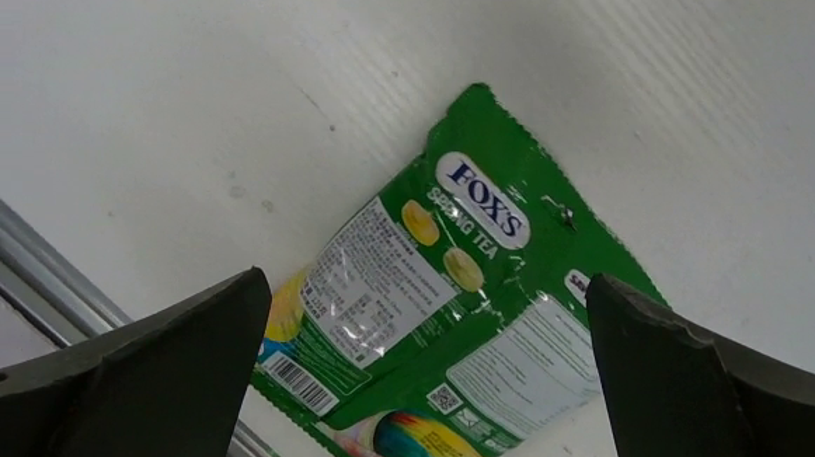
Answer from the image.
Q: How far forward until the jaws are level with the green chip bag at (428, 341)?
A: Roughly 21 millimeters.
